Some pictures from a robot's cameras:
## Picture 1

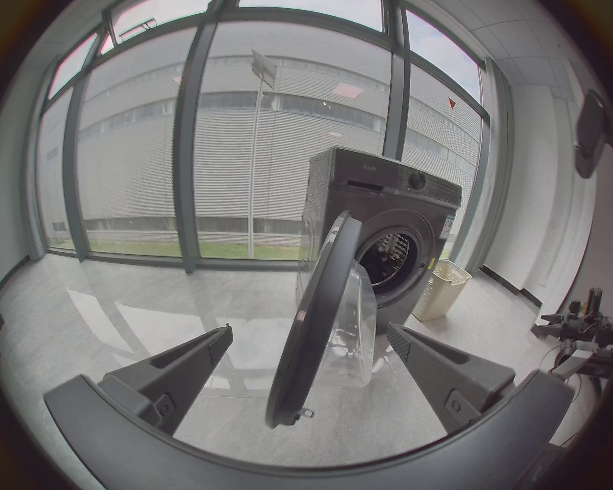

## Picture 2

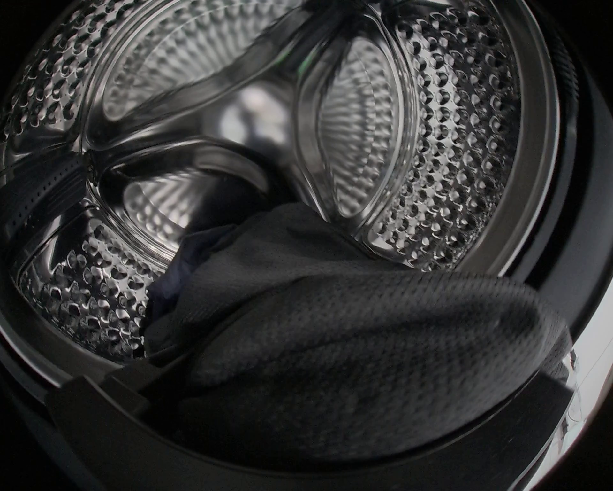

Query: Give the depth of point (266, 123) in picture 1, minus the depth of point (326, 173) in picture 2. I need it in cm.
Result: 70.7 centimetres
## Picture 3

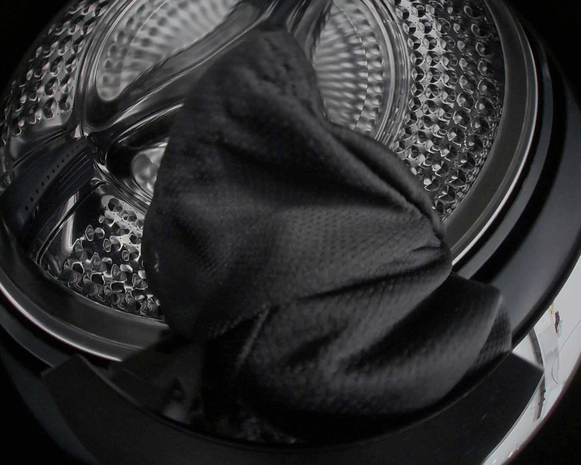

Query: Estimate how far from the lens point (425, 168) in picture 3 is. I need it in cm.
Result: About 18.6 centimetres
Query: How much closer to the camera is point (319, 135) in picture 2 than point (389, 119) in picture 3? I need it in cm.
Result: 3.1 centimetres
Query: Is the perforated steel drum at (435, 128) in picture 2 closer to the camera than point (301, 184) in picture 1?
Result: Yes
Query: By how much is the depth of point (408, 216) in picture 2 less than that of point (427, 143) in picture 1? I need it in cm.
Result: 83.7 centimetres
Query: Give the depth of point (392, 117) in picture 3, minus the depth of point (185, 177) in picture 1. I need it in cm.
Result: -67.8 centimetres
